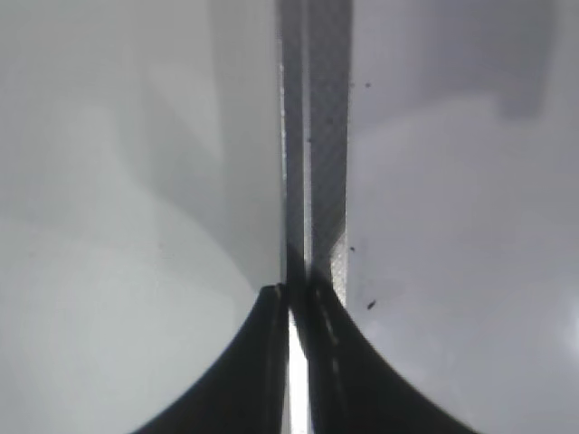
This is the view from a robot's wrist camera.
Give me the depth of the surface at (88,73).
Options: 0.10 metres | 0.07 metres
0.10 metres
the surface at (406,420) further from lens than the surface at (234,70)
Options: Yes | No
No
Is the surface at (504,255) nearer the camera than the surface at (334,410), or is it the reverse?
Options: the surface at (334,410) | the surface at (504,255)
the surface at (334,410)
